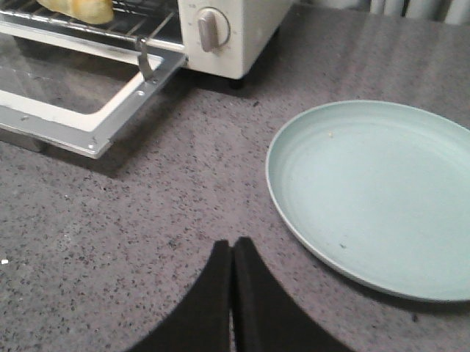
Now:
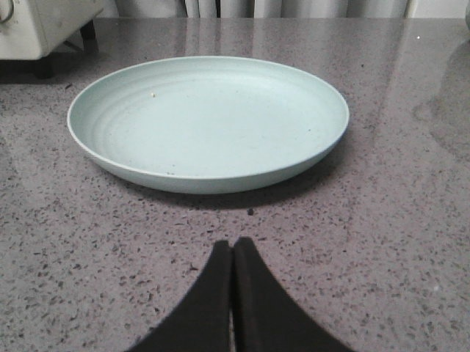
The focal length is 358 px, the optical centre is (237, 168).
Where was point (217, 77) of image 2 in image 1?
[398, 126]
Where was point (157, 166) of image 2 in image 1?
[332, 232]
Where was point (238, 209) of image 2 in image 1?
[402, 309]
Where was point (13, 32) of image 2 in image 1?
[224, 55]
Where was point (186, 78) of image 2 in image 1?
[366, 121]
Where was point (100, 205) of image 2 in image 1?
[283, 263]
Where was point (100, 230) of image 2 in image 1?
hidden
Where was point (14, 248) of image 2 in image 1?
hidden
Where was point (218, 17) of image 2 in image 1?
[403, 16]
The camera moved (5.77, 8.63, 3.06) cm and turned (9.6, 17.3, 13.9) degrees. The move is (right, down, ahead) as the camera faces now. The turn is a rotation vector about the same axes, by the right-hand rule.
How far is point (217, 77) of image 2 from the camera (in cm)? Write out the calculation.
In image 1: (398, 126)
Lens distortion: small
Corrected for the turn = (398, 126) rotated by (-9.6, -17.3, -13.9) degrees = (274, 165)
Disparity in y = 165 − 77 = 88 px
Pixels from centre = 165 − 168 = -3 px
Depth = (focal length × move down − pixels from centre × move ahead) / disparity = (358 × 8.63 − (-3) × 3.06) / 88 = (3089.54 − (-9.18)) / 88 = 3098.72 / 88 = 35.2 cm
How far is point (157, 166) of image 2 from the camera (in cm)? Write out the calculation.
In image 1: (332, 232)
Lens distortion: small
Corrected for the turn = (332, 232) rotated by (-9.6, -17.3, -13.9) degrees = (244, 280)
Disparity in y = 280 − 166 = 114 px
Pixels from centre = 280 − 168 = 112 px
Depth = (focal length × move down − pixels from centre × move ahead) / disparity = (358 × 8.63 − 112 × 3.06) / 114 = (3089.54 − 342.72) / 114 = 2746.82 / 114 = 24.1 cm
